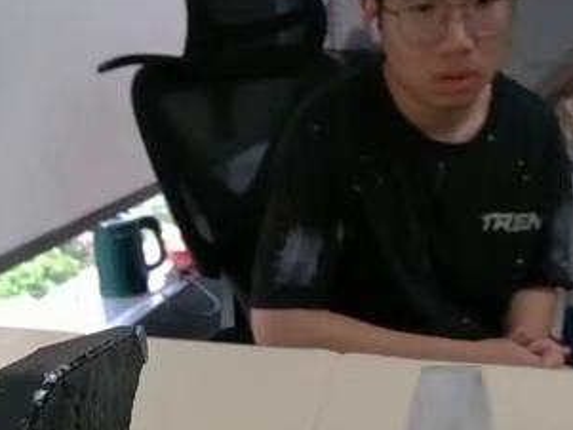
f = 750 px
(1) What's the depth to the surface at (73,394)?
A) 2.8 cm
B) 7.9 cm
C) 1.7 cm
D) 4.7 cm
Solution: B)
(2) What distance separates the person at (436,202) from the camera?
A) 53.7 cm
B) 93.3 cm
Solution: B)
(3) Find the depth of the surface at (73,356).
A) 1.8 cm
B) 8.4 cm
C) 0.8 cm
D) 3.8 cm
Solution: B)
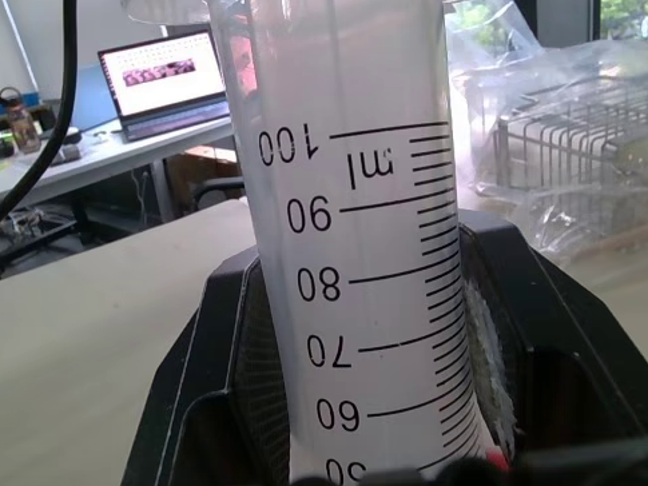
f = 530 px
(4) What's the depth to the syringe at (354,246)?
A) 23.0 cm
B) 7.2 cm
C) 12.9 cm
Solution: B)
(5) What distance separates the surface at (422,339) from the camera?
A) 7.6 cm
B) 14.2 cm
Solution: A)
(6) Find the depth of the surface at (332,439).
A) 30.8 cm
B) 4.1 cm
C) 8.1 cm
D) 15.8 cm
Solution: C)
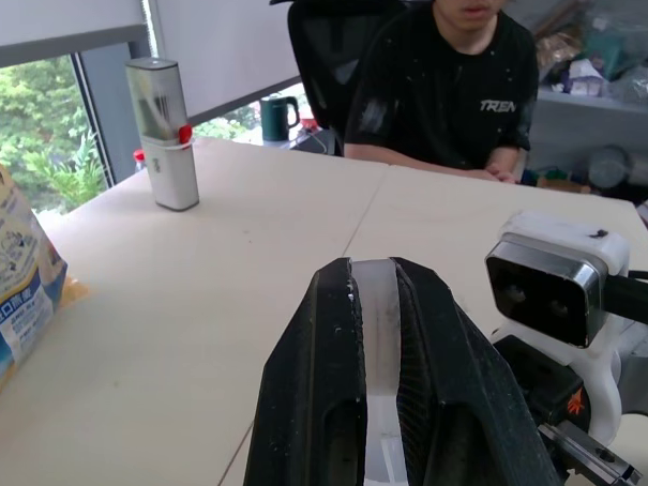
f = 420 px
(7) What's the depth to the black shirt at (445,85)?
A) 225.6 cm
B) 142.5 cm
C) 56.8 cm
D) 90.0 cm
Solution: D)
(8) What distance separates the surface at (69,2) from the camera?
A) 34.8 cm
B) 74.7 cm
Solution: B)
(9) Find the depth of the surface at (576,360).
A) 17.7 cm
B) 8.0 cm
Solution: A)
